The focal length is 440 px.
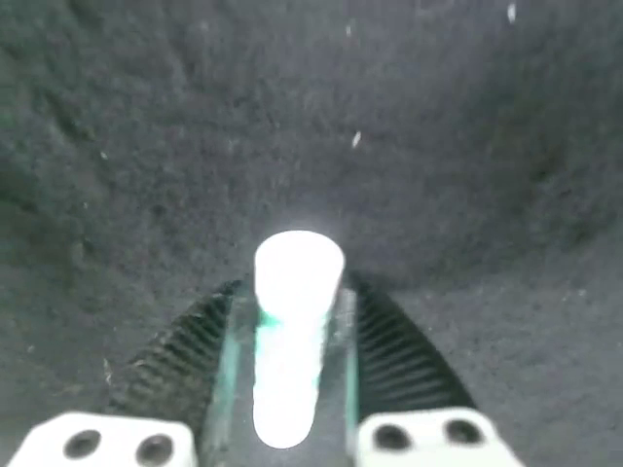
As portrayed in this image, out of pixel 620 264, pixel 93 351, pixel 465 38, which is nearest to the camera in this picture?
pixel 465 38

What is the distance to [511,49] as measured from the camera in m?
0.08

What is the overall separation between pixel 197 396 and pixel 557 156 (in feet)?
0.30

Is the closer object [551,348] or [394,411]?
[394,411]

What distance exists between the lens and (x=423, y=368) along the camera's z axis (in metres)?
0.09

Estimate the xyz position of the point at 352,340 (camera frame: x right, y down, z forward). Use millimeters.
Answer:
(11, 26, 104)

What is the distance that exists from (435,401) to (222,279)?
6.8cm

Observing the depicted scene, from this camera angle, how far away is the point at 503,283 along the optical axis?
122mm

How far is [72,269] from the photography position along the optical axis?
0.13m

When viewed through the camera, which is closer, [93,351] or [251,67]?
[251,67]

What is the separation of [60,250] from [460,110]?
112mm

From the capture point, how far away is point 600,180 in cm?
10.0

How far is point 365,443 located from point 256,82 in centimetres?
7.2

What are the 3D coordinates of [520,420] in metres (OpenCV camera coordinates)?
(0.080, 0.072, 0.166)

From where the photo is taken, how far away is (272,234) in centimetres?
11.6

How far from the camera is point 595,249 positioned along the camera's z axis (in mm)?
113

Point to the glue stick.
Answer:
(296, 322)

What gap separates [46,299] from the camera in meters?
0.14
